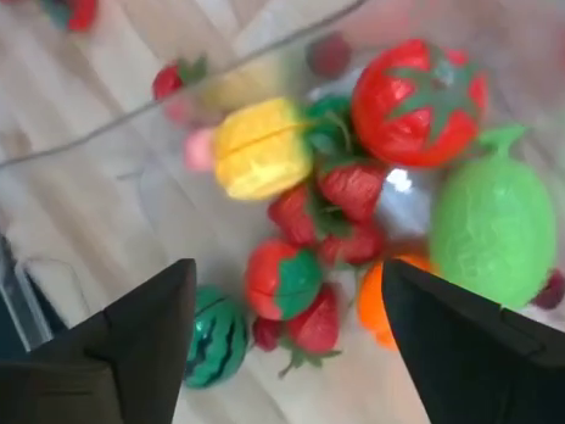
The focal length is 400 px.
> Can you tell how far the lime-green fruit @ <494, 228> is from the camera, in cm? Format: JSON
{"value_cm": 16.5}
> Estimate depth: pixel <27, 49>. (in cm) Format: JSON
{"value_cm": 29.0}
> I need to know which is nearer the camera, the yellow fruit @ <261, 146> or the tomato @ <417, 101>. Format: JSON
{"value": "tomato"}
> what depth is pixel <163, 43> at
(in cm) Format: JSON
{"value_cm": 24.7}
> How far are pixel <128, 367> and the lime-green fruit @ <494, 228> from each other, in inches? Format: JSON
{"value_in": 6.0}
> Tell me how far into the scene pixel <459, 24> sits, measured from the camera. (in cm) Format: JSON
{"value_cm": 18.9}
